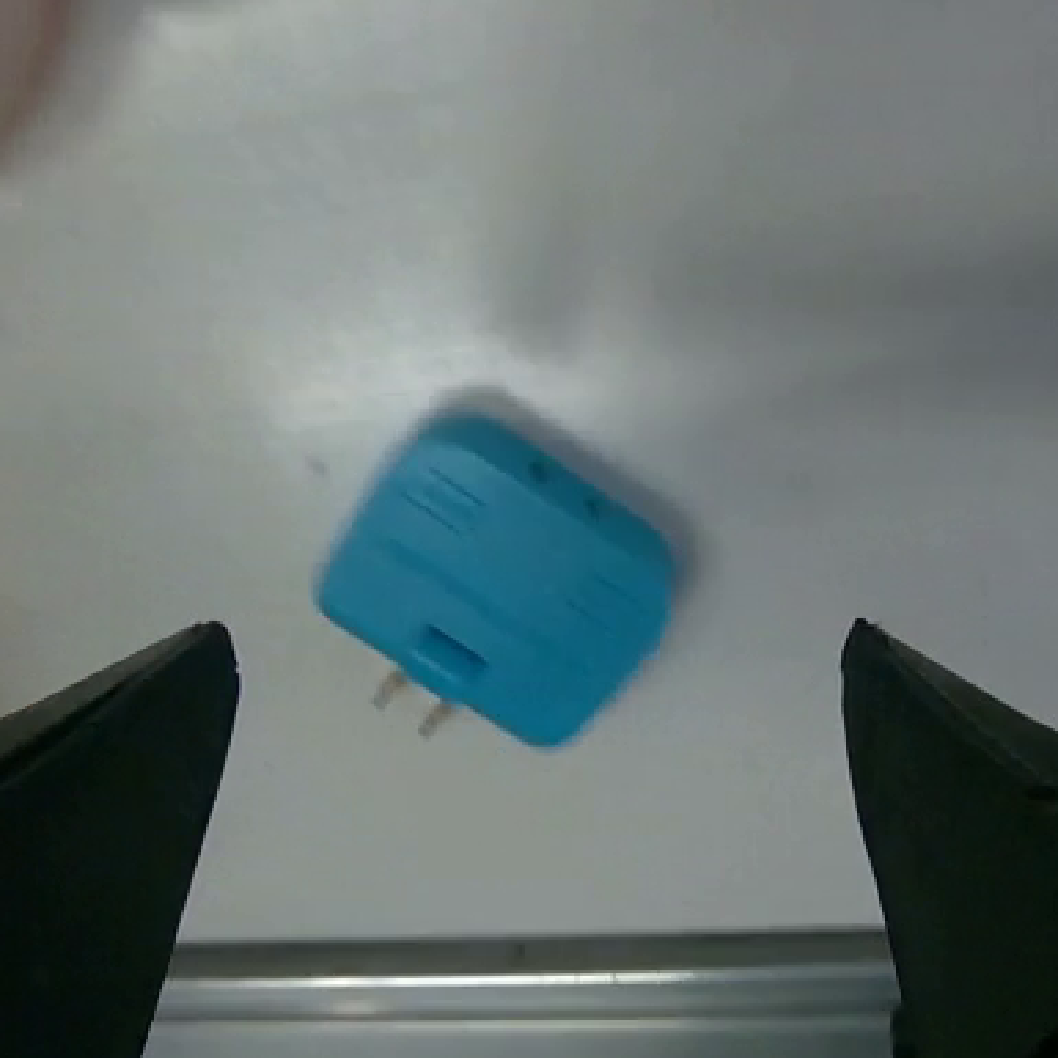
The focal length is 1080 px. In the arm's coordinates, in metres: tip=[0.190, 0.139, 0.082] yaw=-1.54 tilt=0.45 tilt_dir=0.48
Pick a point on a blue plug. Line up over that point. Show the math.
Blue plug: at (496, 570)
Where the gripper would land: (625, 451)
Error right in the image ~ -0.022 m
Error up in the image ~ -0.019 m
Image right, in the arm's axes = (cos(yaw), sin(yaw)) = (cos(-1.54), sin(-1.54)) = (0.031, -1.000)
Image up, in the arm's axes = (-sin(yaw), cos(yaw)) = (1.000, 0.031)
Move = error right * image right + error up * image up = -0.022 * (0.031, -1.000) + (-0.019) * (1.000, 0.031) = (-0.020, 0.021) m
Goal = tip + move = (0.190, 0.139) + (-0.020, 0.021) = (0.170, 0.160) m
Distance to move = sqrt((-0.020)**2 + 0.021**2) = 0.029 m
Lined up before the move (within 0.02 m)? 0.029 >= 0.02, so no
